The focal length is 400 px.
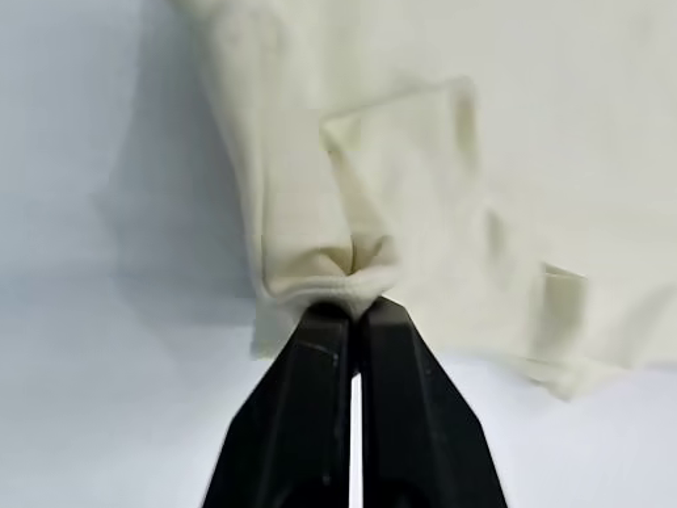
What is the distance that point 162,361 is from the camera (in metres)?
0.139

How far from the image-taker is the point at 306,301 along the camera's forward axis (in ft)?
0.268

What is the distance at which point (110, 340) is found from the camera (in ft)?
0.443

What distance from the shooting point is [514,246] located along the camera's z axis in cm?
17.6

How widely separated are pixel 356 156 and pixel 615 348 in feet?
0.566

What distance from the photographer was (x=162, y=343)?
13.9 cm

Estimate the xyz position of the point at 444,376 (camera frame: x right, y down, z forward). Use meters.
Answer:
(0.018, 0.021, 0.066)

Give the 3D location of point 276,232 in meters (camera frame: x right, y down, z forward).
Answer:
(-0.014, -0.005, 0.092)

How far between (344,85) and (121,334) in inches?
4.38

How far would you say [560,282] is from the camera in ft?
0.594

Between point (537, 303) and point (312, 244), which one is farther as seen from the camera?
point (537, 303)

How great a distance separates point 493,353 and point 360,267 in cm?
11.0

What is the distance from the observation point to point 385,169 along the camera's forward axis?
138 millimetres

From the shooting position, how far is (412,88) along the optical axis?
0.494ft

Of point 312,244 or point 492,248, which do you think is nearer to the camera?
point 312,244

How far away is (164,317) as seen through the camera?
14.0cm

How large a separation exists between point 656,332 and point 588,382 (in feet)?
0.183

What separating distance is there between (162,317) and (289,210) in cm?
7.4

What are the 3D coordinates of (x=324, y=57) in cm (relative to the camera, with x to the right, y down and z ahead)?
(-0.4, -6.3, 13.2)

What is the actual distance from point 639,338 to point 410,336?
0.655ft
